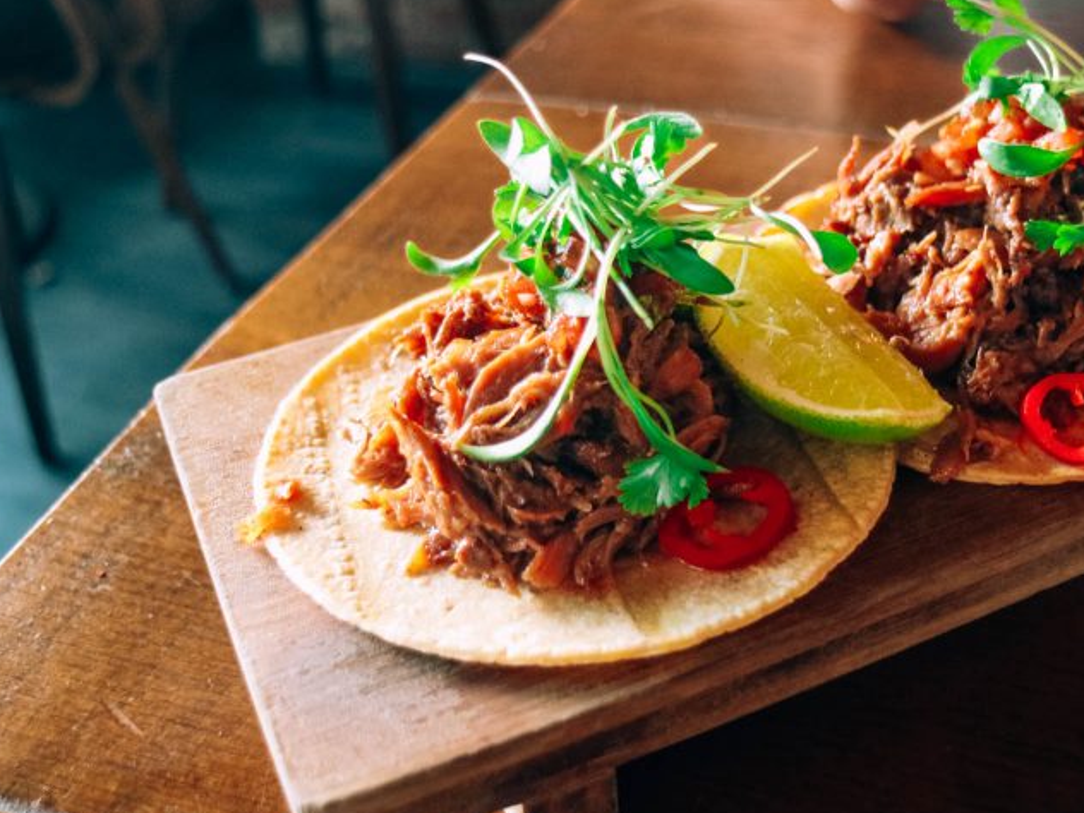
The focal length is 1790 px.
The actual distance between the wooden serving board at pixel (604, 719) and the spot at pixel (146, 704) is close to 11.3 cm.
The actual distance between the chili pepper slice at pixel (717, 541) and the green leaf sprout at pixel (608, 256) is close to 6.7 cm.
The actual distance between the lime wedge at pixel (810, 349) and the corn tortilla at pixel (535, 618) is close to 9.2 cm.
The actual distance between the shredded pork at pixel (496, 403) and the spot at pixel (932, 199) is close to 12.7 cm.
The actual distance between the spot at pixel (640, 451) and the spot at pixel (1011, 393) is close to 9.8 cm.
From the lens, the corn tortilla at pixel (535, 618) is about 37.5 cm away.
